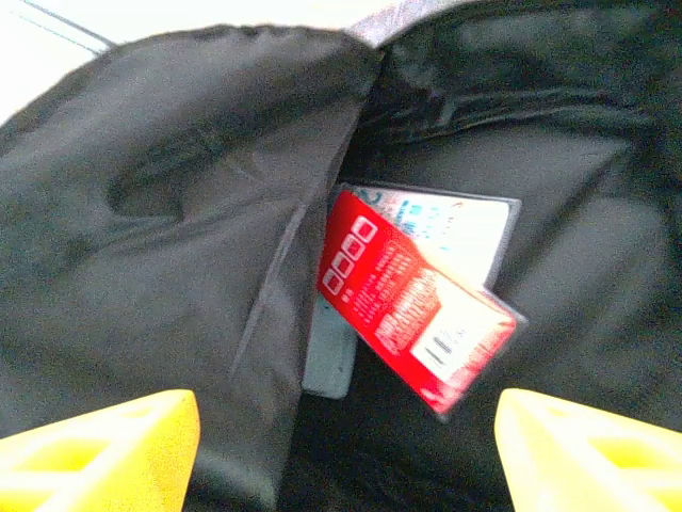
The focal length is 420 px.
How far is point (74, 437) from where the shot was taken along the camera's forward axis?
71mm

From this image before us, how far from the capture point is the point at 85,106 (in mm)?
186

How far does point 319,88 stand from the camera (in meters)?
0.23

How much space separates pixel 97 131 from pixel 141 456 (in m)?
0.15

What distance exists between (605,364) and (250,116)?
233mm

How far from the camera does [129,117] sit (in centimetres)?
18.1

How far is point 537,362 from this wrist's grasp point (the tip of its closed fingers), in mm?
192

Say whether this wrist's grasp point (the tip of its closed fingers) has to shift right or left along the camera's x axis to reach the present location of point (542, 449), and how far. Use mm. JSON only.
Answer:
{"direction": "right", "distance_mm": 35}

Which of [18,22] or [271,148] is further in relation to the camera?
[18,22]

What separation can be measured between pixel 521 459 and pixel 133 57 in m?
0.23

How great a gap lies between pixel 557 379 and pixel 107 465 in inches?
9.50

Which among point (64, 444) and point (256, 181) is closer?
point (64, 444)

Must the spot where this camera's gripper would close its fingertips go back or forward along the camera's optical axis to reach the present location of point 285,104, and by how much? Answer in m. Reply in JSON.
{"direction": "forward", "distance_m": 0.126}

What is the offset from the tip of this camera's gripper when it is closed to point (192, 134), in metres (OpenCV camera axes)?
(-0.072, -0.090, 0.101)

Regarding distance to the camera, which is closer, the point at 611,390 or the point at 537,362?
the point at 611,390

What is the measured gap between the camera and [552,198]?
0.26m

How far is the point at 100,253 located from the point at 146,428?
13.2 centimetres

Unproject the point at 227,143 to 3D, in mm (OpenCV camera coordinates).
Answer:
(-59, -55, 208)

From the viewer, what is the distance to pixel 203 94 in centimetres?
19.2

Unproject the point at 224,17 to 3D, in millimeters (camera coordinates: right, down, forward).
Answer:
(-144, -278, 490)

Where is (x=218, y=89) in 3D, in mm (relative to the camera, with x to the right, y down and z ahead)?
(-60, -77, 196)

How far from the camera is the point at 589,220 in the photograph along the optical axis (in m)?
0.25

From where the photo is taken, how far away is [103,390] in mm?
168

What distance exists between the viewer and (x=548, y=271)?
254mm

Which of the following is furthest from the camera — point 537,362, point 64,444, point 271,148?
point 537,362

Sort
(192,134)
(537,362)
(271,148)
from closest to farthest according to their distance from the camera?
(192,134) → (271,148) → (537,362)

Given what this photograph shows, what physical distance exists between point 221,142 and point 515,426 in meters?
0.18
